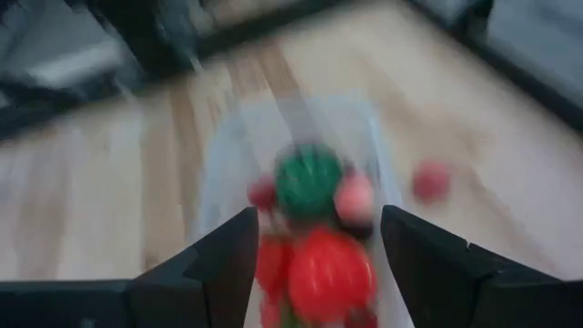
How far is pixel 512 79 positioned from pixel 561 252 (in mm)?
180

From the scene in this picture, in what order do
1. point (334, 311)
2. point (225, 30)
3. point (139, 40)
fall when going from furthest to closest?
point (225, 30)
point (139, 40)
point (334, 311)

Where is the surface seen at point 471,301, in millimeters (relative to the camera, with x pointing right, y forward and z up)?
(37, 60, -28)

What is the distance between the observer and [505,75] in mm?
307

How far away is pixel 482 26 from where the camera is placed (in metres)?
0.349

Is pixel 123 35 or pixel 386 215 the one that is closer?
pixel 386 215

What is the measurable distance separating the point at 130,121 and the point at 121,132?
0.84 inches

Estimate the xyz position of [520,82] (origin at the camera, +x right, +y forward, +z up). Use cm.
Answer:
(23.1, 29.6, 8.2)

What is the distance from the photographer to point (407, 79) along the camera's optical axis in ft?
1.120

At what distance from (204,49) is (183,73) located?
0.047 metres

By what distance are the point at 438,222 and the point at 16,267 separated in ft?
1.334

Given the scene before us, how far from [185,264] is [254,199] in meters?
0.186

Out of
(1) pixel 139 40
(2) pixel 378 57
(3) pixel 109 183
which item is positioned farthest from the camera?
(1) pixel 139 40

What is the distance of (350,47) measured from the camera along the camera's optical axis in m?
0.396

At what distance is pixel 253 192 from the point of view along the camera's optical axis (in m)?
0.251

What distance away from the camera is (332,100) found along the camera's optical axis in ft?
1.135

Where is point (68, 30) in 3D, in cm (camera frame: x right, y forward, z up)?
(-48.1, 63.6, 28.7)

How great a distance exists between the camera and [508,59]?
30.8cm

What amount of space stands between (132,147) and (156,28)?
16.4cm

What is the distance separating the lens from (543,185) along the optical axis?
239 millimetres

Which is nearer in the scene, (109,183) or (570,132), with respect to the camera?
(570,132)

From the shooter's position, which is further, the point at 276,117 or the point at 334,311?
the point at 276,117

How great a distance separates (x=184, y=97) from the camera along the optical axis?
0.409 m
